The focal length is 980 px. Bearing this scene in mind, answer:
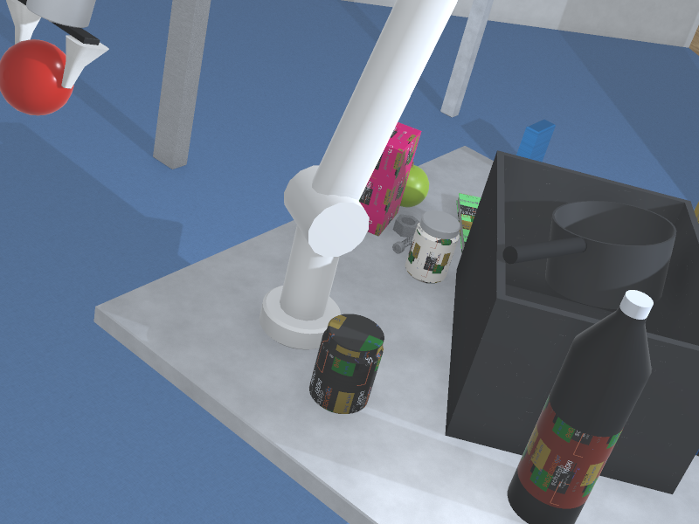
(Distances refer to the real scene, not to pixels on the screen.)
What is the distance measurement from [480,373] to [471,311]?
13.2cm

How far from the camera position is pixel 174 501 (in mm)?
2009

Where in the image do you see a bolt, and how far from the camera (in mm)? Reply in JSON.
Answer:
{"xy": [402, 244], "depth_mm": 1573}

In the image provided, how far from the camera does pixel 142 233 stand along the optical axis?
2.787 m

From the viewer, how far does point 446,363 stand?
53.84 inches

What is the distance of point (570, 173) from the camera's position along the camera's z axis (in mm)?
1455

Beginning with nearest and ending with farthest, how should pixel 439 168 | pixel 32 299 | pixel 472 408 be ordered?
pixel 472 408
pixel 439 168
pixel 32 299

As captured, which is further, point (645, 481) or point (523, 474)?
point (645, 481)

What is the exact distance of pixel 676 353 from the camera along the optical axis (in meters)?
1.133

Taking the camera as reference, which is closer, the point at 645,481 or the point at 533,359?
the point at 533,359

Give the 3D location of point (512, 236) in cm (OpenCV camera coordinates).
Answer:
(25.4, -4.0, 152.3)

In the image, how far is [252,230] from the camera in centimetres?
293.1

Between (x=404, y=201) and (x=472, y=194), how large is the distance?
0.189 meters

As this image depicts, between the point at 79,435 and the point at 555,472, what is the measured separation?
129.7 centimetres

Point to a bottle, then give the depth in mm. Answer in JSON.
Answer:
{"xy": [584, 416], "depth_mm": 1051}

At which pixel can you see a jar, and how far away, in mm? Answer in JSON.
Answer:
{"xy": [347, 363], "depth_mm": 1181}

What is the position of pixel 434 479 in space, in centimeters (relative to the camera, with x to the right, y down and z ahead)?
(10.2, 26.2, 117.3)

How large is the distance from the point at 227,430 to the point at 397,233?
2.644ft

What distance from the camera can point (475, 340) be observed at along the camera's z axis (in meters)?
1.198

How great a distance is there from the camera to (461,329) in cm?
134.2
